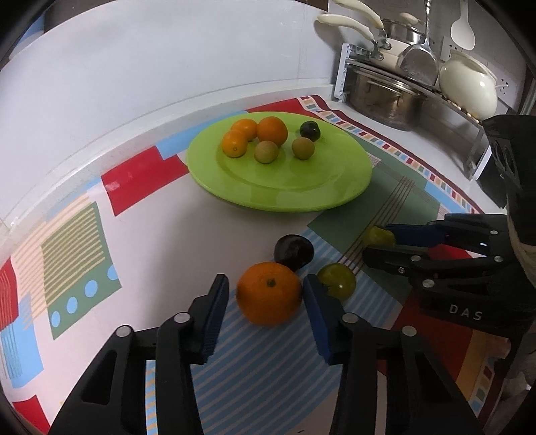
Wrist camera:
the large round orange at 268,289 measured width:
3.7 centimeters
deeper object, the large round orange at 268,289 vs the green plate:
The green plate
